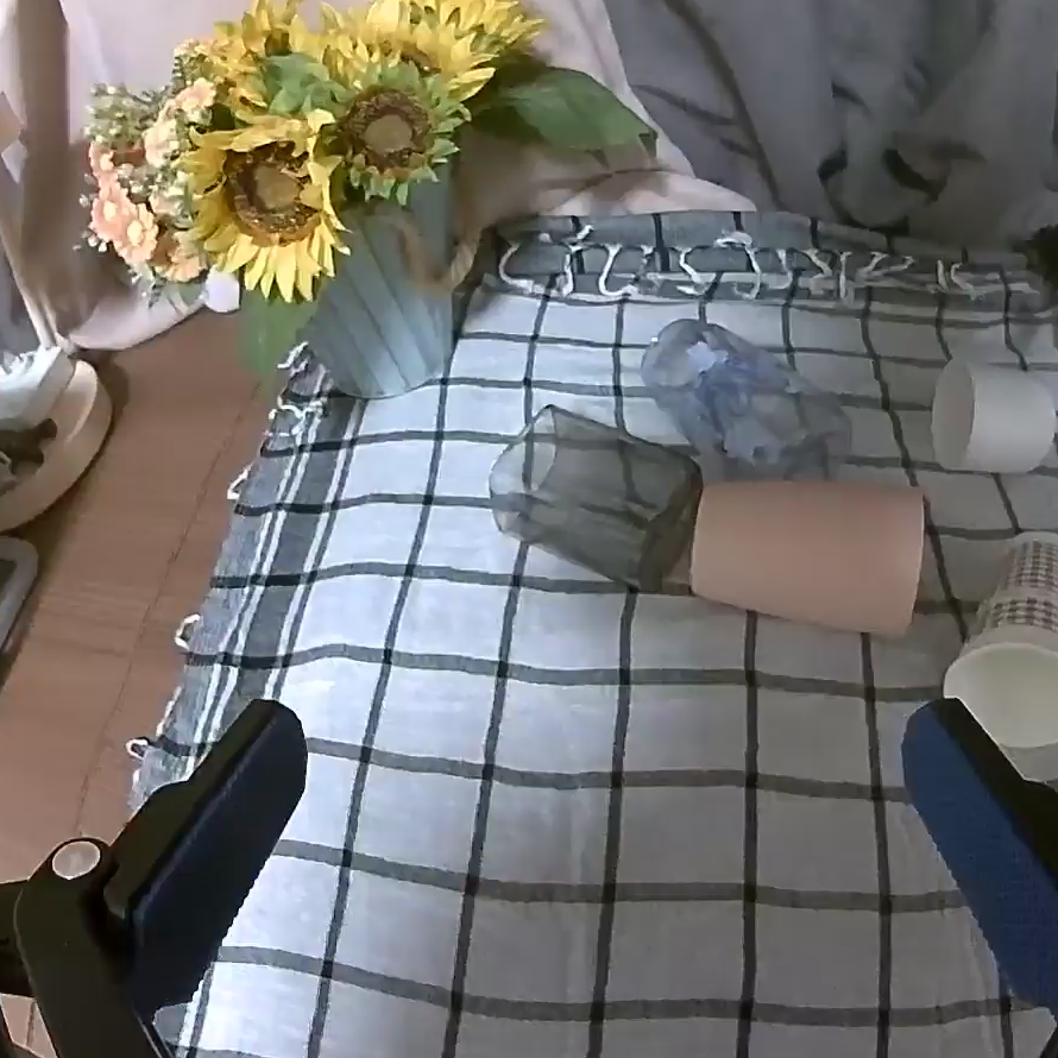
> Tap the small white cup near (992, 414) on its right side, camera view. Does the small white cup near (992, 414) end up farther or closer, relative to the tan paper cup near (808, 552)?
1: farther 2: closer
2
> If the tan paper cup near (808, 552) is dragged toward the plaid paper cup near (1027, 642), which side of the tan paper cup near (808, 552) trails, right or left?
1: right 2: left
2
